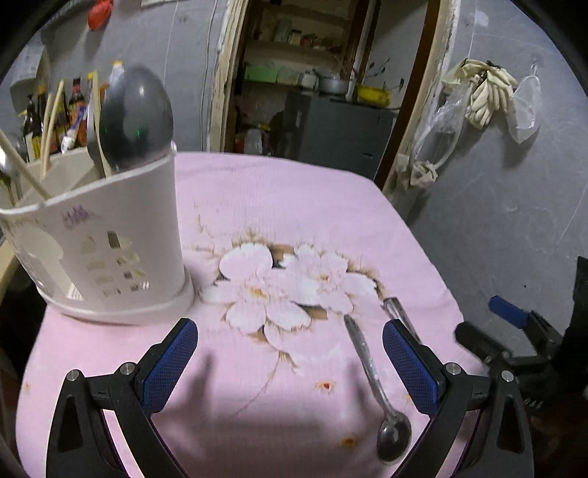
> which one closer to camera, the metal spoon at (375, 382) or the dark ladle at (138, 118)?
dark ladle
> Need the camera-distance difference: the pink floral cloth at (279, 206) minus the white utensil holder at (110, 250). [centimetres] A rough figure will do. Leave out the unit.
21
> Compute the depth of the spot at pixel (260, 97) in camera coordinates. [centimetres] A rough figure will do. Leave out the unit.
152
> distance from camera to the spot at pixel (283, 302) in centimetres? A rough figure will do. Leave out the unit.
20
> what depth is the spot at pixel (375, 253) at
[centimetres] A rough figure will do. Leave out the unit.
28
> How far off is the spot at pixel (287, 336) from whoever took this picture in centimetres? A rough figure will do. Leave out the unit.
17
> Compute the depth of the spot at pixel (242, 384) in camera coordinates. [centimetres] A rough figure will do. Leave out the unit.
14
